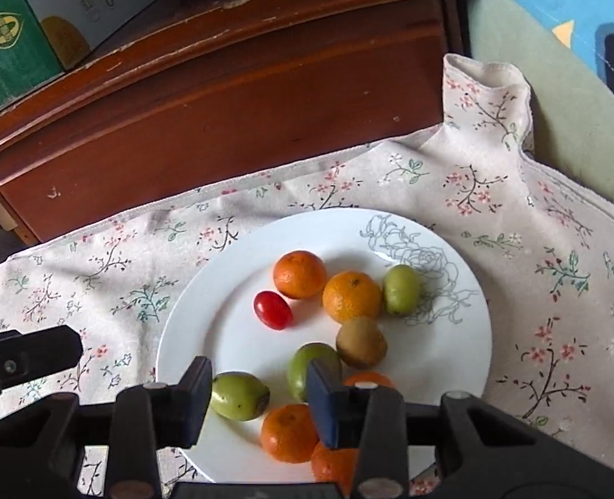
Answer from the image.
<question>Compare the depth of the white plate at pixel (x=460, y=357) and pixel (x=70, y=25). Which is farther? Return JSON.</question>
<answer>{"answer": "pixel (x=70, y=25)"}</answer>
<question>How far into the scene is the green fruit at pixel (x=240, y=395), counting from the camera, in mm? Roughly is fine. Return JSON.</question>
<answer>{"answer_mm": 212}</answer>
<question>At what distance from the camera does pixel (x=418, y=355) appear, in mm? Roughly is fine. Return JSON.</question>
<answer>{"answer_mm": 229}</answer>
<question>I wonder if pixel (x=63, y=41) is further away from the camera than pixel (x=596, y=228). Return JSON.</question>
<answer>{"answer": true}</answer>
<question>pixel (x=609, y=241) or pixel (x=297, y=117) nearer to camera
Return JSON.</question>
<answer>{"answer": "pixel (x=609, y=241)"}</answer>
